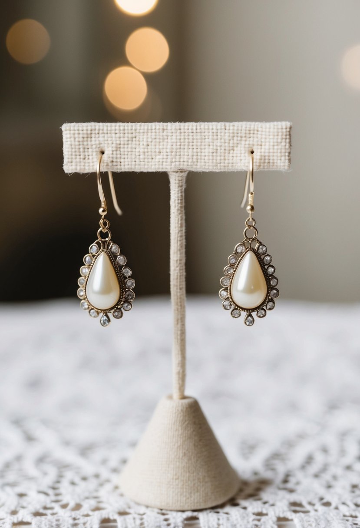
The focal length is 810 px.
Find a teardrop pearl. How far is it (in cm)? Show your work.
Pixel: (249, 283)
Endpoints: (248, 308), (250, 251)
Apparent size = √((250 - 248)² + (308 - 251)²) = 57 px
Physical size ≈ 1.6 cm
Distance = focal length · physical size / apparent size = 810 · 1.6 / 57 = 22.7 cm
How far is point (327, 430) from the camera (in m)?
0.28
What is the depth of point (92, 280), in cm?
21.9
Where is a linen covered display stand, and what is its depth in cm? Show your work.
Pixel: (178, 417)
Endpoints: (176, 124), (178, 507)
Apparent size = √((178 - 176)² + (507 - 124)²) = 383 px
Physical size ≈ 10.7 cm
Distance = focal length · physical size / apparent size = 810 · 10.7 / 383 = 22.6 cm
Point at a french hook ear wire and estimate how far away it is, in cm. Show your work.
Pixel: (101, 191)
Endpoints: (100, 151), (117, 214)
Apparent size = √((117 - 100)² + (214 - 151)²) = 65 px
Physical size ≈ 1.8 cm
Distance = focal length · physical size / apparent size = 810 · 1.8 / 65 = 22.4 cm
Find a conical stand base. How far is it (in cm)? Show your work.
Pixel: (179, 461)
Endpoints: (167, 397), (187, 509)
Apparent size = √((187 - 167)² + (509 - 397)²) = 114 px
Physical size ≈ 3.2 cm
Distance = focal length · physical size / apparent size = 810 · 3.2 / 114 = 22.7 cm
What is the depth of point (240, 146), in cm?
22.1
